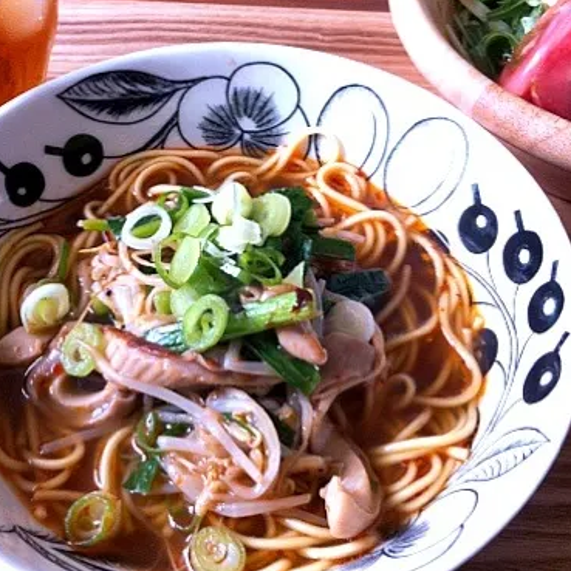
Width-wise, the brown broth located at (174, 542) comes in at 14.4 cm.
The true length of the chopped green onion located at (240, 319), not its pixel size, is 5.3 cm.
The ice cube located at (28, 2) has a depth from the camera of 50.3 cm.
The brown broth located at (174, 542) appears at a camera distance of 42.4 cm.
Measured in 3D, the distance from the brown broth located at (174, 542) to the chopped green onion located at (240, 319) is 7.0 cm.
